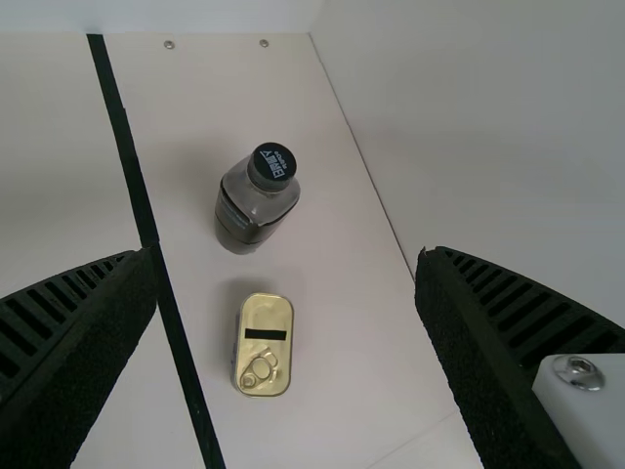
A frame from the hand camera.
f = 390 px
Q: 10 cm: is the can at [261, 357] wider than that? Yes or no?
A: no
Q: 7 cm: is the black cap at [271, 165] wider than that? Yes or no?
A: no
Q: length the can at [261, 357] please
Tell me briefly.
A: I make the can at [261, 357] about 10.0 cm.
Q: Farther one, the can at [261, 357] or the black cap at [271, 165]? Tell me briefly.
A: Farther: the can
